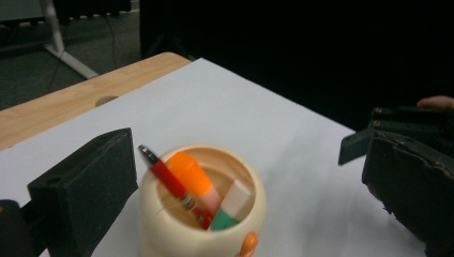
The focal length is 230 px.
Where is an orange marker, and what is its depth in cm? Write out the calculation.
Position in the image: (184, 168)
Edge pixels: (187, 190), (206, 173)
Size in the image = √((206 − 187)² + (190 − 173)²) = 25 px
Physical size ≈ 2.1 cm
Depth = focal length × physical size ÷ size in the image = 230 × 2.1 ÷ 25 = 19.3 cm
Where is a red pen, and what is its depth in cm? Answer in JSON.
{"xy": [157, 168], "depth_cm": 16.7}
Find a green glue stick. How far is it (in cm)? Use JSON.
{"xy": [230, 214], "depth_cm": 19.0}
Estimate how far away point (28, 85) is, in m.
1.251
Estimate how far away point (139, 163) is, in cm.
30.1
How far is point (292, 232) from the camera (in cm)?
27.6
